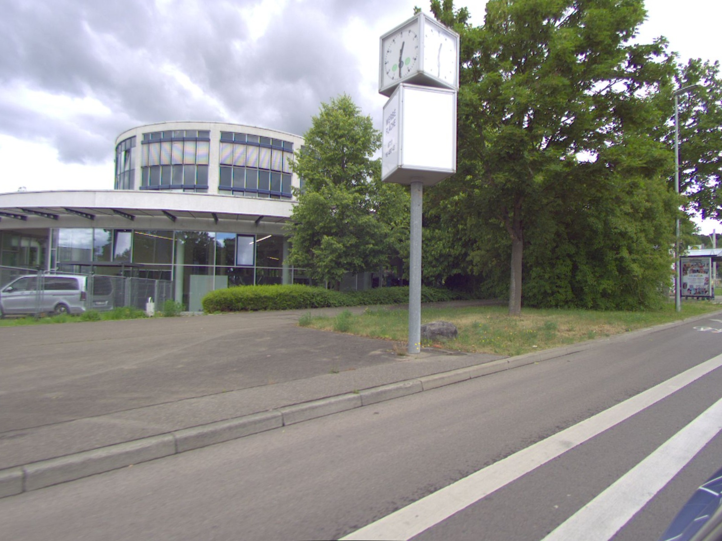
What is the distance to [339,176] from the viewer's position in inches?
825

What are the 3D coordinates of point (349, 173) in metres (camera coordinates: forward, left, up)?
(19.23, 0.51, 4.03)

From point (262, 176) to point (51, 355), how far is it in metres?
28.7

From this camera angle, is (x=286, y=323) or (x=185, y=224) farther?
(x=185, y=224)

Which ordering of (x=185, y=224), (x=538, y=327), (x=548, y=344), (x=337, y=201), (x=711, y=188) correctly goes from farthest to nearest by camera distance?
(x=185, y=224), (x=711, y=188), (x=337, y=201), (x=538, y=327), (x=548, y=344)

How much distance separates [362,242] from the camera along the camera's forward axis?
63.0 ft

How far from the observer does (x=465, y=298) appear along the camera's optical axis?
23894 mm

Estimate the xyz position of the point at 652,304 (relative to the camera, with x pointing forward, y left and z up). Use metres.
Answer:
(16.21, -10.41, -1.19)

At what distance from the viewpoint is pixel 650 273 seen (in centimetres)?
1529

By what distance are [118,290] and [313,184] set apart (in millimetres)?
8932

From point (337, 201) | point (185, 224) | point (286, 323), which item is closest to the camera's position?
point (286, 323)

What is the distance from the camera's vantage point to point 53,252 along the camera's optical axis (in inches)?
919

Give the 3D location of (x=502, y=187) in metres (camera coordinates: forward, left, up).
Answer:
(12.02, -3.79, 2.13)

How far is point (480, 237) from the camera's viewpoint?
19.9m

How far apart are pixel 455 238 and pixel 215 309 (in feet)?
43.3

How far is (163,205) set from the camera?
23.2m

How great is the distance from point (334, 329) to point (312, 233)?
32.3ft

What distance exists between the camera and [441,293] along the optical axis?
2249cm

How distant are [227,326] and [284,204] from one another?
14.5m

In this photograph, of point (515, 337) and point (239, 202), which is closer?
point (515, 337)

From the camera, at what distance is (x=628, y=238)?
1541 cm

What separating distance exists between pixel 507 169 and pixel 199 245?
40.4 metres
